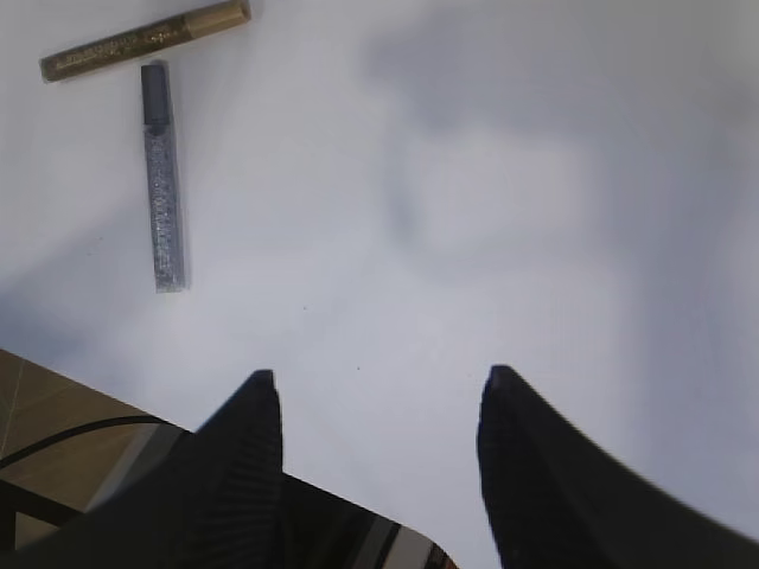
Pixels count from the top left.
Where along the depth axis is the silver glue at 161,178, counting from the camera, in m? 0.339 metres
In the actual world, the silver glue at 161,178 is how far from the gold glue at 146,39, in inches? 3.0 inches
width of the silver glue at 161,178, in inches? 0.7 inches
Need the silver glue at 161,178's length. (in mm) 132 millimetres
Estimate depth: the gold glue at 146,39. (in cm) 32.9 centimetres
